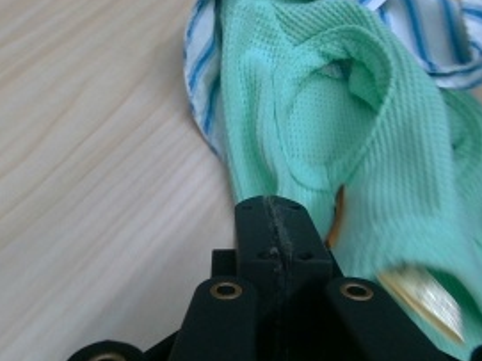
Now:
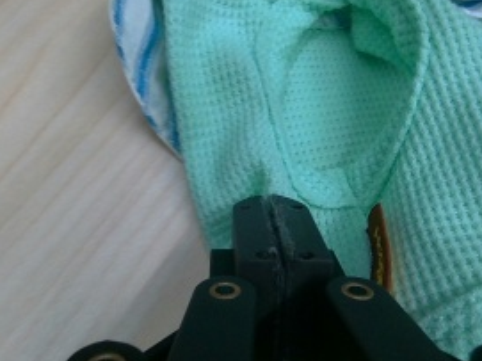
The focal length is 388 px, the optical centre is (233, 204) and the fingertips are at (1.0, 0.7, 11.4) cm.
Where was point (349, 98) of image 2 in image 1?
[338, 126]
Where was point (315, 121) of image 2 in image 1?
[310, 137]
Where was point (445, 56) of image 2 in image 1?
[403, 93]
